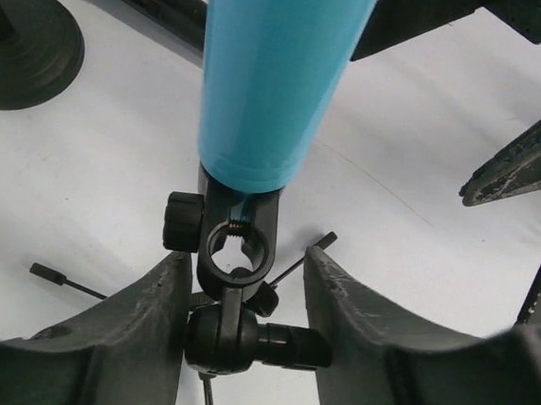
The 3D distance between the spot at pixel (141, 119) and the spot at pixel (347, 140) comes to 172 millimetres.
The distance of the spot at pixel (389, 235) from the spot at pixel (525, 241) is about 123 millimetres.
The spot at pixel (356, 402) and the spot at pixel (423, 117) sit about 344 millimetres from each other.
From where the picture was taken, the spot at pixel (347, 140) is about 353 millimetres away.
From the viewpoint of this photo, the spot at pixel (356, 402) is 75 millimetres away.
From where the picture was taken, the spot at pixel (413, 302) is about 318 millimetres away.
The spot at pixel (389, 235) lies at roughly 333 millimetres from the camera.
